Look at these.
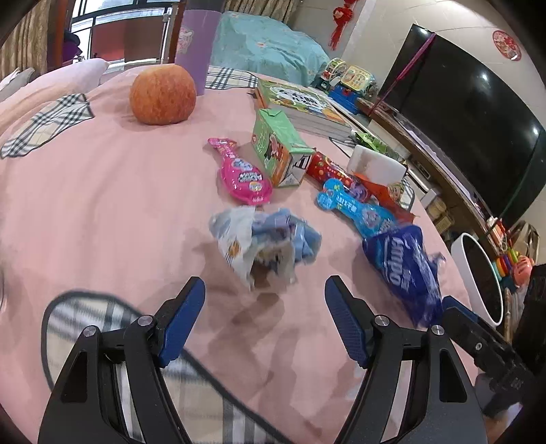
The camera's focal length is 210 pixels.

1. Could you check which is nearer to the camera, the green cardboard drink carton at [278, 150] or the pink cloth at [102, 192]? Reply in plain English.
The pink cloth, by the look of it.
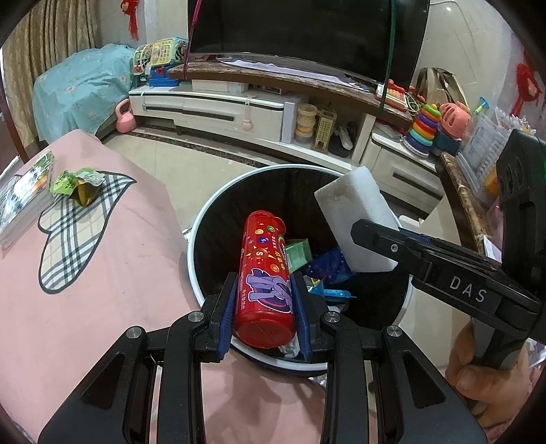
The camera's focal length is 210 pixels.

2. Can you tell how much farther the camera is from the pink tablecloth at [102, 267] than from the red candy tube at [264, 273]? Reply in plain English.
By about 2.6in.
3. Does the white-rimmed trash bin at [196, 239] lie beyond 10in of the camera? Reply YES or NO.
NO
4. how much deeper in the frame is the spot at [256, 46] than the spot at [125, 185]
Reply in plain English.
It's 22.3in deeper.
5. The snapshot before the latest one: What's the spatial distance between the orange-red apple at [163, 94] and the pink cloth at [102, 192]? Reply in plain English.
Around 5.5in, point to point.
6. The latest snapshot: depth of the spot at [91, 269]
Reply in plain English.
It's 6.4in away.
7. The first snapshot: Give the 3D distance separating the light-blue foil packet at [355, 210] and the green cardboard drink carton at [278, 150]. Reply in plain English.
It comes to 3.9in.
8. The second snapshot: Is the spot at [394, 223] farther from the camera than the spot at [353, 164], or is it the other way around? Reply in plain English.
The spot at [353, 164], I'd say.
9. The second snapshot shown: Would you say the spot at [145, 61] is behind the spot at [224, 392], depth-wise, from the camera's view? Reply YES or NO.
YES
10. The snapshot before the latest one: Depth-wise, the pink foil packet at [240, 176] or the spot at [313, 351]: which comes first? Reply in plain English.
The spot at [313, 351] is in front.
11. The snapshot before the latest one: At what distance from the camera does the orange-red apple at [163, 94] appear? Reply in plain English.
The orange-red apple at [163, 94] sits about 7.8in away.
